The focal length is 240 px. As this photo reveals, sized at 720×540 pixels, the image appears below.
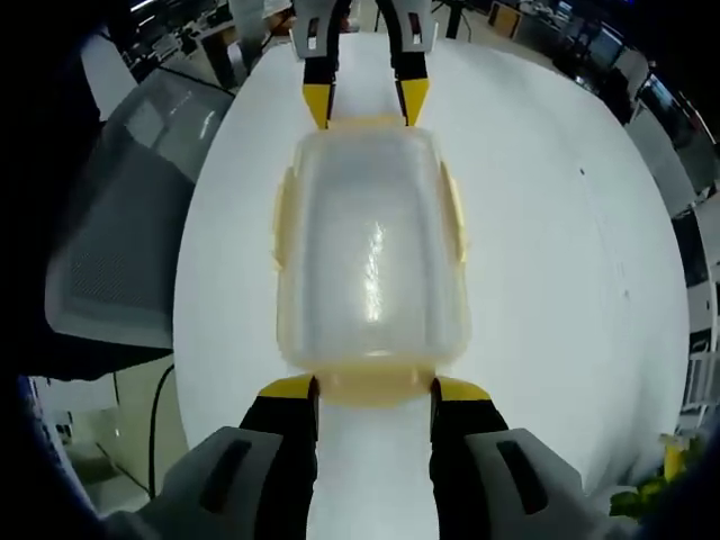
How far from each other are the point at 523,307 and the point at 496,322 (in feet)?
0.12

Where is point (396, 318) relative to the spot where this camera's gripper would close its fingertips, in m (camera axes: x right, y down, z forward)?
(0.008, -0.024, 0.038)

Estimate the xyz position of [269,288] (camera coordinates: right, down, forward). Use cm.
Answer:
(-9.2, 1.3, 20.6)

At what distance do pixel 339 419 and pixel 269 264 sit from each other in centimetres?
15.4

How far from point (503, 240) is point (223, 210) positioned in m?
0.31

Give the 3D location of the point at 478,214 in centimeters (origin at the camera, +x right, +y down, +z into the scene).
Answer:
(11.3, -6.1, 22.3)

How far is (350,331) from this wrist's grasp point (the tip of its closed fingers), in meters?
0.05

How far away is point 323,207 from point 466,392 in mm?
171

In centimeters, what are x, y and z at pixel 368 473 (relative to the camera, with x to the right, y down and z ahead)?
(-0.1, 18.1, 16.1)

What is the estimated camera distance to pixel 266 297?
204 mm

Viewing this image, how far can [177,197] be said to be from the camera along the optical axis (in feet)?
1.00

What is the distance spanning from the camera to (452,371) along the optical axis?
0.18m

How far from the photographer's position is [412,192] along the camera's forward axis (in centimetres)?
19.7

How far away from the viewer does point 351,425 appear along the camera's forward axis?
0.17 metres

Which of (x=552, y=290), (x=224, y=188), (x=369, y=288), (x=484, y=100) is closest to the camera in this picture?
(x=369, y=288)

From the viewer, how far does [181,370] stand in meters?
0.18

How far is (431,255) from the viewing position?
0.18 m

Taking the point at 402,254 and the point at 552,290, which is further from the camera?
the point at 552,290

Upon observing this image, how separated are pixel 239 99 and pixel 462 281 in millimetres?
461

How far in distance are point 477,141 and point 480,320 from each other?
22.5 centimetres

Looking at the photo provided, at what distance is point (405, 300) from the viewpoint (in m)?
0.17

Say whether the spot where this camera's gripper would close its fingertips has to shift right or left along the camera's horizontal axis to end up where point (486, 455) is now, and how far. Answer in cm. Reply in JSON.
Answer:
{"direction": "right", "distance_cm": 2.2}

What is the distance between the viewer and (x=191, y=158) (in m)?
0.32

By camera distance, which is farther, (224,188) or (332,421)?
(224,188)

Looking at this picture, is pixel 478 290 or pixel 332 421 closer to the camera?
pixel 332 421

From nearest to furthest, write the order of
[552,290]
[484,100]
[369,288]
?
[369,288] < [552,290] < [484,100]

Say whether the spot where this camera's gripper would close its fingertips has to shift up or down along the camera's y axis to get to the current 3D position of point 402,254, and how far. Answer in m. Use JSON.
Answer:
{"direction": "up", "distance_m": 0.070}
